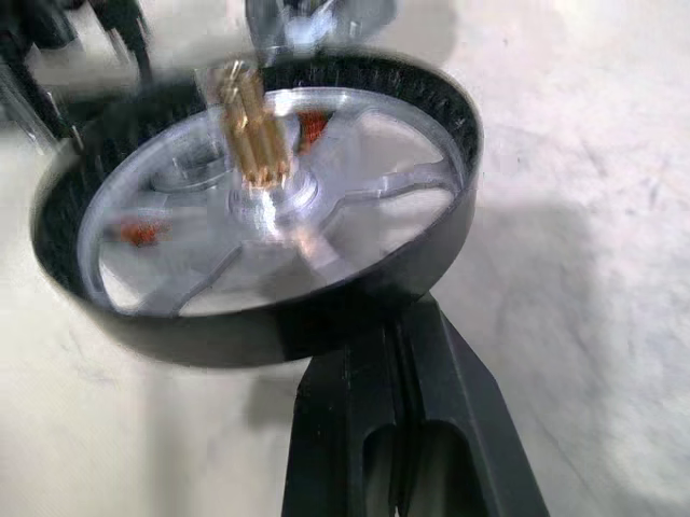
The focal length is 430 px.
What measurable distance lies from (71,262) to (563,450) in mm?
122

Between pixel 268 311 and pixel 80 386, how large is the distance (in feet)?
0.365

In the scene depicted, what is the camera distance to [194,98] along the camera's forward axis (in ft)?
0.412

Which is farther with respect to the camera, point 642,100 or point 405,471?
point 642,100

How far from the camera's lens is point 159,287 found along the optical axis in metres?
0.101

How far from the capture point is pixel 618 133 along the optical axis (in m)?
0.161

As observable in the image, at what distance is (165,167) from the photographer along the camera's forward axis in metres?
0.124

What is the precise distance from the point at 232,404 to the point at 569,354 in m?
0.095

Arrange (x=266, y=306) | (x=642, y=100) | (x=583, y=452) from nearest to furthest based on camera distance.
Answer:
(x=266, y=306), (x=583, y=452), (x=642, y=100)

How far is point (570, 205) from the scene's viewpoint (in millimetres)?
144

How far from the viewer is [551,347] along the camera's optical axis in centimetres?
11.6

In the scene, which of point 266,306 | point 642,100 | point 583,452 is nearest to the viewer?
point 266,306

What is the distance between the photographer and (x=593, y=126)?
16.5 centimetres

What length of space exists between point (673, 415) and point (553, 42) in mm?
174

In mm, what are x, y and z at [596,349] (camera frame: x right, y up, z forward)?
(70, -25, 114)

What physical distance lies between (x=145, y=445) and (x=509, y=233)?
130mm

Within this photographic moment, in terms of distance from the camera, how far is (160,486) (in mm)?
115

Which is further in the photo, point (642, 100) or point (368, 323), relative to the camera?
point (642, 100)

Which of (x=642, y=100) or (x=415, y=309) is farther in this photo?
(x=642, y=100)

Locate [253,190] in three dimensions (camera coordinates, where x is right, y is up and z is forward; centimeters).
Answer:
(-2.1, 1.7, 10.4)

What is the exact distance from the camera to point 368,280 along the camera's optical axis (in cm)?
6.4

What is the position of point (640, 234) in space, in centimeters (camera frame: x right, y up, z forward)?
(9.5, 0.8, 13.3)

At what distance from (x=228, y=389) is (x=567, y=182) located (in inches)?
5.27
